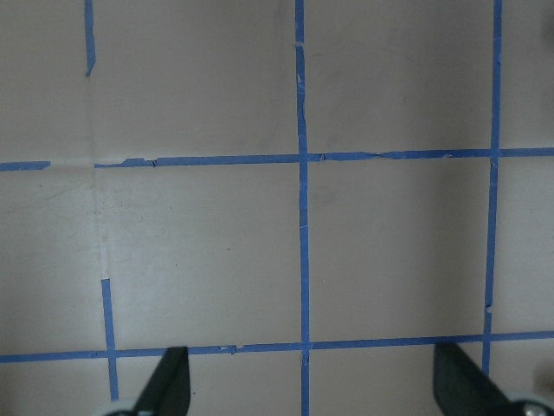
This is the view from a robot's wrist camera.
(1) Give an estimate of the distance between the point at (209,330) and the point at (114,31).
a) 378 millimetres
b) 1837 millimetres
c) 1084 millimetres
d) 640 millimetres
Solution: a
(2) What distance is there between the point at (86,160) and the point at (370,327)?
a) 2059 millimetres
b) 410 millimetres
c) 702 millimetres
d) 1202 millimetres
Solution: b
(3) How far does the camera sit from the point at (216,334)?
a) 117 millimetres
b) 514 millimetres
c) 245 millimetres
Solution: b
